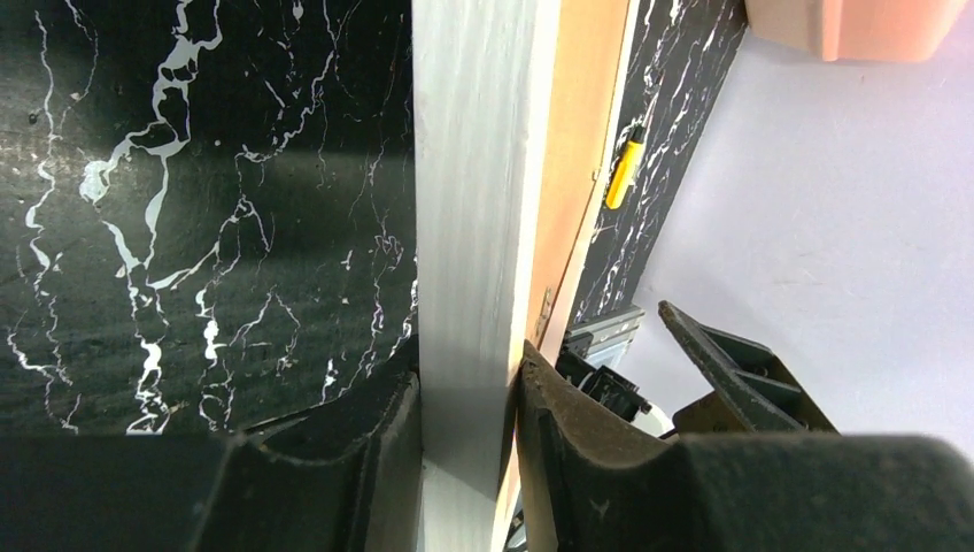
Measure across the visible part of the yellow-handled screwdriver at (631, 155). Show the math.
True size ≈ 10.9 cm
Edges: (612, 208), (644, 123)
Apparent size = sqrt((644 - 612)^2 + (208 - 123)^2) = 91 px
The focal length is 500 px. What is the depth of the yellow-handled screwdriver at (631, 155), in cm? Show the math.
Depth = focal length * true size / apparent size = 500 * 10.9 / 91 = 59.9 cm
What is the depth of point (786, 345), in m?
0.773
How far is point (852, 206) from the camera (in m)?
0.697
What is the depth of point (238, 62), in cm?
25.0
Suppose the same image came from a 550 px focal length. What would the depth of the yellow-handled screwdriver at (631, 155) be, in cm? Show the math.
Depth = focal length * true size / apparent size = 550 * 10.9 / 91 = 65.9 cm
